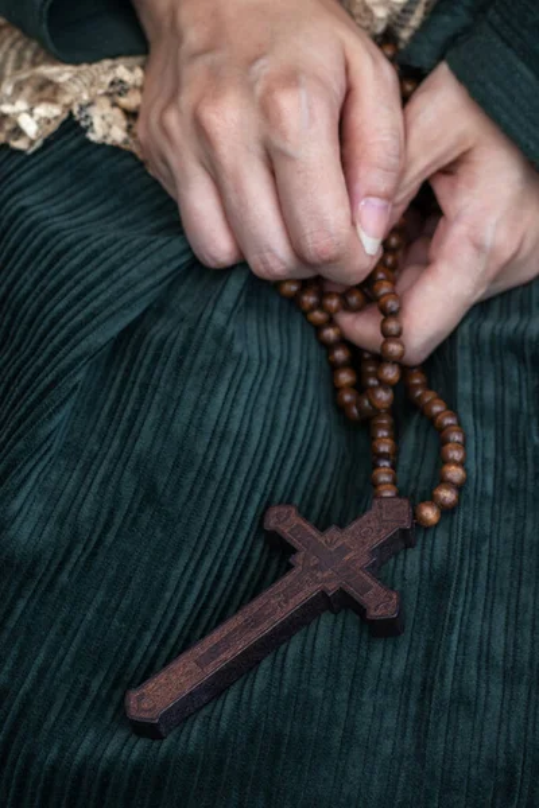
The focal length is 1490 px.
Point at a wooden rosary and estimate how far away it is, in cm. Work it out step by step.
Pixel: (330, 550)
Edge pixels: (158, 738), (411, 81)
Apparent size = sqrt((411 - 158)^2 + (738 - 81)^2) = 704 px
Real size ≈ 23.9 cm
Distance from the camera = focal length * real size / apparent size = 1490 * 23.9 / 704 = 50.6 cm
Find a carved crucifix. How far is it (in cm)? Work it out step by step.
Pixel: (284, 609)
Edge pixels: (131, 722), (411, 515)
Apparent size = sqrt((411 - 131)^2 + (722 - 515)^2) = 348 px
Real size ≈ 11.5 cm
Distance from the camera = focal length * real size / apparent size = 1490 * 11.5 / 348 = 49.2 cm
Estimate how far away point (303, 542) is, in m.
0.510
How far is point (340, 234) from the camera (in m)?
0.546
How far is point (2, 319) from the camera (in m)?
0.551
